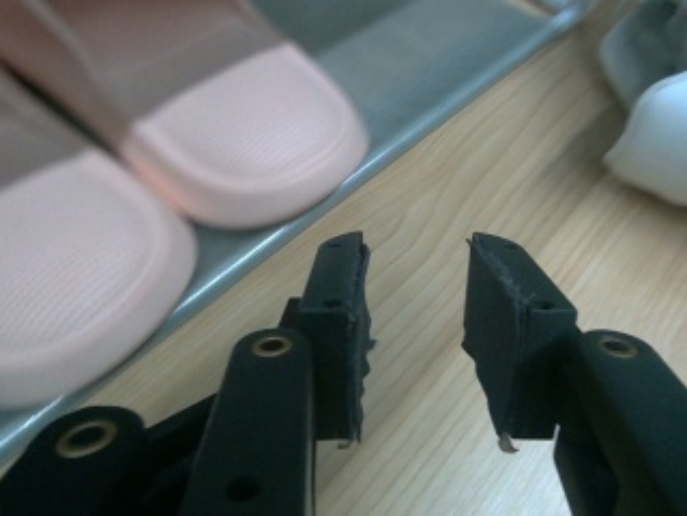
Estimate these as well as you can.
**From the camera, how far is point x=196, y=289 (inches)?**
7.1

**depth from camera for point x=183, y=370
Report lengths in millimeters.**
172

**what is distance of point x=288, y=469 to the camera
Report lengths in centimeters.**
5.2

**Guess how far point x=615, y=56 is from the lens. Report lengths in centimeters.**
25.5

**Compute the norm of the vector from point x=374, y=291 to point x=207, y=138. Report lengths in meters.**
0.088

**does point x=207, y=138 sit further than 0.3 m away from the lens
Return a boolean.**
false

